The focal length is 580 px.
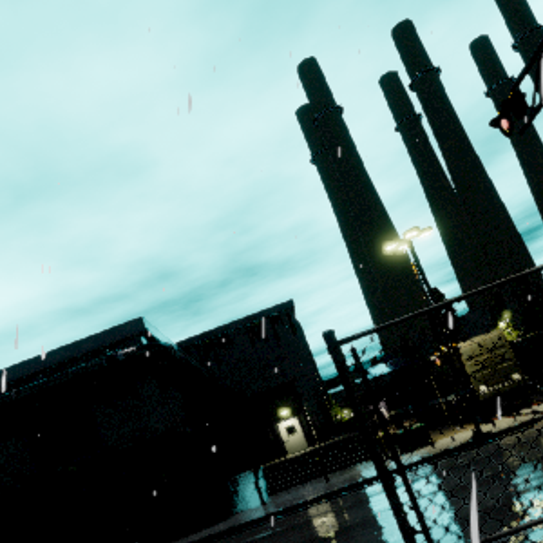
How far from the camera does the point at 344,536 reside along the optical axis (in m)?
13.9

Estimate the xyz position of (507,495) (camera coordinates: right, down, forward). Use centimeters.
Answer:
(516, 502, 1243)

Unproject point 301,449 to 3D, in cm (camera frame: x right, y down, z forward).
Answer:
(206, 1312, 4026)

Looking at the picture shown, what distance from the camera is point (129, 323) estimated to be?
2811 cm

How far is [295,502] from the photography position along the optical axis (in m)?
22.9

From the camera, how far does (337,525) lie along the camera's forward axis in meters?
15.8

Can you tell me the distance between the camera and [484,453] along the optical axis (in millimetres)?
20013

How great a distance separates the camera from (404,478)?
3864mm

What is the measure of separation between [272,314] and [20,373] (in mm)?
33628

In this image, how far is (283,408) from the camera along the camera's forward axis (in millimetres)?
41144

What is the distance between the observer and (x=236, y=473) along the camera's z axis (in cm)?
3981

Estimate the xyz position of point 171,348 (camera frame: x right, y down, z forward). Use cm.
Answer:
(-521, 417, 2903)

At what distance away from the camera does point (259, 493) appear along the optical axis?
2634 cm
